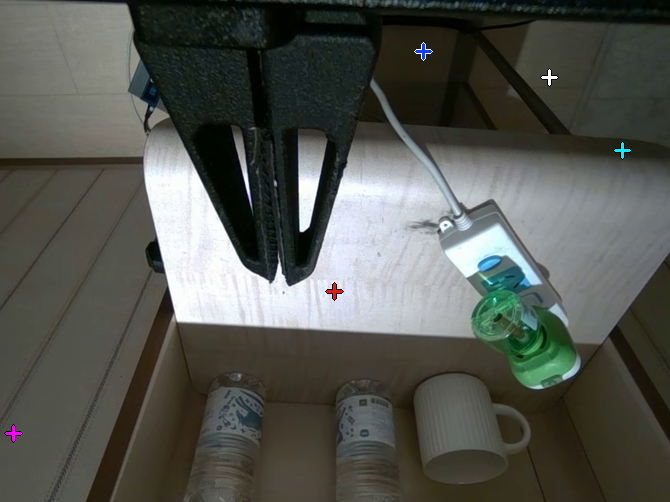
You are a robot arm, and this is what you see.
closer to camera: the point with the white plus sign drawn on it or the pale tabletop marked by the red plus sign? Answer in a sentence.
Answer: I'd say the pale tabletop marked by the red plus sign.
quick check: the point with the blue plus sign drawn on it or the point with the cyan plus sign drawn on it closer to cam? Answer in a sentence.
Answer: Closer: the point with the cyan plus sign drawn on it
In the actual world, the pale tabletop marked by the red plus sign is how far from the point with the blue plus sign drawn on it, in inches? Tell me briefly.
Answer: Roughly 29.1 inches in a straight line.
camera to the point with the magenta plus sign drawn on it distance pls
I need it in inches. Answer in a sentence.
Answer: That's 17.1 inches.
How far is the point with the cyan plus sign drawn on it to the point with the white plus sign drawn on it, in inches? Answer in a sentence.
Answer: I get 28.1 inches.
